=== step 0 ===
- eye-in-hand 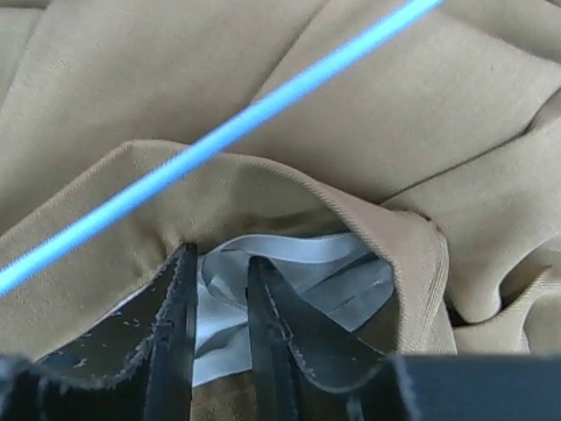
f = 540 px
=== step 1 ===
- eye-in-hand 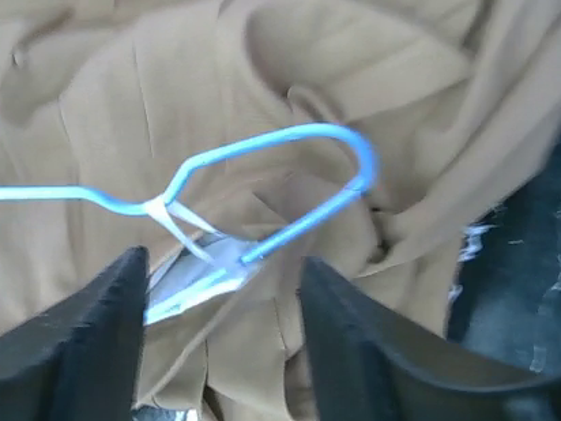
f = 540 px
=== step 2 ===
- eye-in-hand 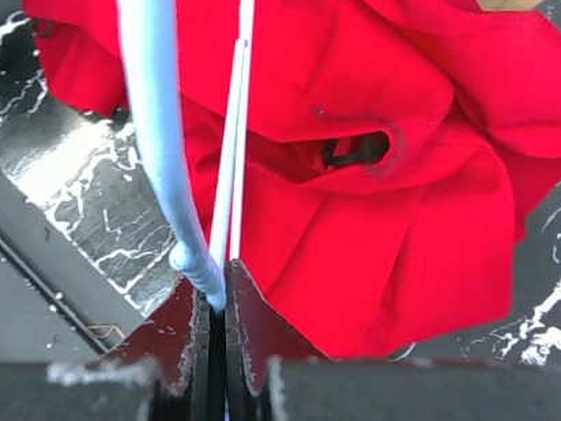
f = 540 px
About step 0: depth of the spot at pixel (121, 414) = 59 millimetres.
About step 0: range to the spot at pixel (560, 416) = 34 millimetres.
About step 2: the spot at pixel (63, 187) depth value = 388 millimetres.
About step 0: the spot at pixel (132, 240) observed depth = 143 millimetres.
